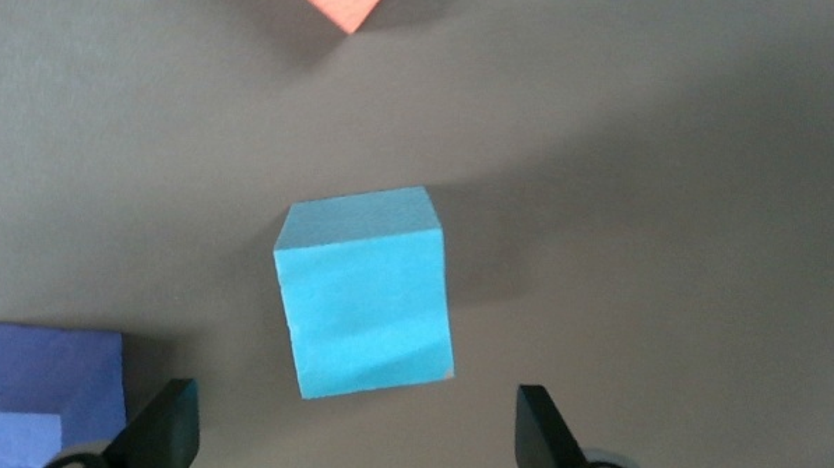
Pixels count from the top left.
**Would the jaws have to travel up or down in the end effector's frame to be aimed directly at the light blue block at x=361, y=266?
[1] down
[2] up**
[2] up

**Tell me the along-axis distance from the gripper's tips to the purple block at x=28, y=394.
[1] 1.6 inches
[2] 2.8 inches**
[1] 1.6 inches

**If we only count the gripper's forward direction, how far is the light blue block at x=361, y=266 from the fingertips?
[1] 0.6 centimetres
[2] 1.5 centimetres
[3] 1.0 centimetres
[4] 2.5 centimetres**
[4] 2.5 centimetres

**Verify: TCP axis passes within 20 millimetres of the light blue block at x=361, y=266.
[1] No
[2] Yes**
[1] No

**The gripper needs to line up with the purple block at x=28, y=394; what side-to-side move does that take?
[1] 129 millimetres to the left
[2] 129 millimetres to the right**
[1] 129 millimetres to the left

